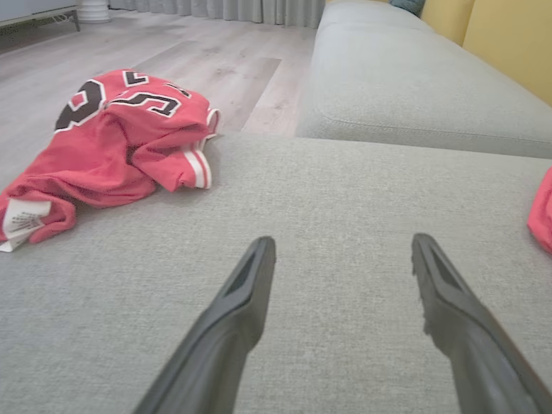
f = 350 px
[request] With the spot at pixel (x=20, y=185) as zero, what's the depth of the spot at pixel (x=387, y=80)? Report lengths in cm. Format: JSON
[reply] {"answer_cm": 40.7}
[request] From this vantage point, how far off is the spot at pixel (x=368, y=227)? Report lengths in cm. Format: JSON
[reply] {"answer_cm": 27.2}
[request] Camera distance of the spot at pixel (x=151, y=360)? Report lengths in cm. Format: JSON
[reply] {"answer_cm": 19.7}
[request] distance camera the spot at pixel (x=284, y=141)
Report lengths in cm. Format: JSON
[reply] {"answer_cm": 43.7}
[request] Determine the distance from the spot at pixel (x=368, y=227) to the spot at pixel (x=290, y=321). Report lengths in cm. Format: JSON
[reply] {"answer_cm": 10.5}
[request] What's the spatial distance between the spot at pixel (x=387, y=80) and the spot at pixel (x=302, y=9)? Report lengths in cm. Format: JSON
[reply] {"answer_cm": 317.0}
